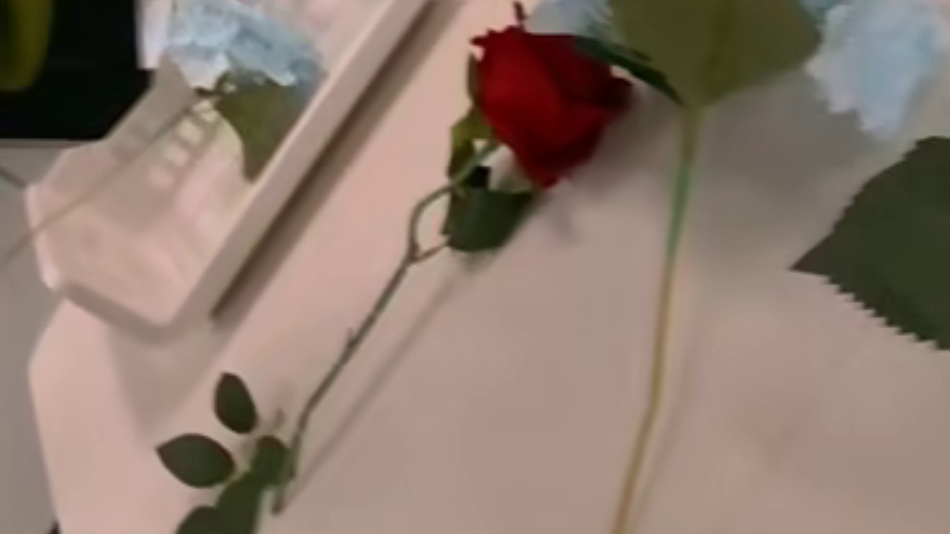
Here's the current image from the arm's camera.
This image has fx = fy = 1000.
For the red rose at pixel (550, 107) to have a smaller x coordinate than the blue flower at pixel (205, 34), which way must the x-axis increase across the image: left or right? left
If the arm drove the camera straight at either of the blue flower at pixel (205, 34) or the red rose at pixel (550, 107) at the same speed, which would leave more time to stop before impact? the blue flower
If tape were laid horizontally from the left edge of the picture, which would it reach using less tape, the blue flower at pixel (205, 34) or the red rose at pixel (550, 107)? the blue flower
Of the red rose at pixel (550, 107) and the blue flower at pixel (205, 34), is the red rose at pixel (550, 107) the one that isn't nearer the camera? no
